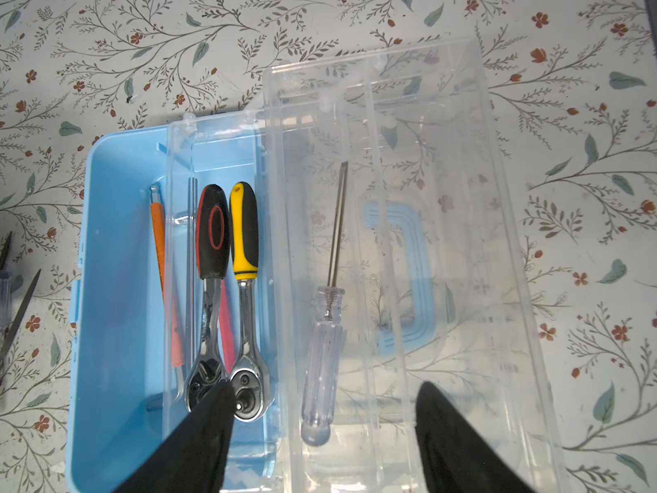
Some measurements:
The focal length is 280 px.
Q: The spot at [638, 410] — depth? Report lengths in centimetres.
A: 23.2 centimeters
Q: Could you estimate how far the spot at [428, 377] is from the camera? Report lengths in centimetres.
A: 25.1 centimeters
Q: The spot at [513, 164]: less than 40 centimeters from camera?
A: yes
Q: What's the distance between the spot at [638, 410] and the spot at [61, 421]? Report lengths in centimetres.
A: 52.7 centimeters
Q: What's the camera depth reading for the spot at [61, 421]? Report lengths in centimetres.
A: 27.9 centimeters
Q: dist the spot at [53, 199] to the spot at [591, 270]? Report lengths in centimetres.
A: 56.3 centimeters
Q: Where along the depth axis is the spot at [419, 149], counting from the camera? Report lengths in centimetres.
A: 28.1 centimeters
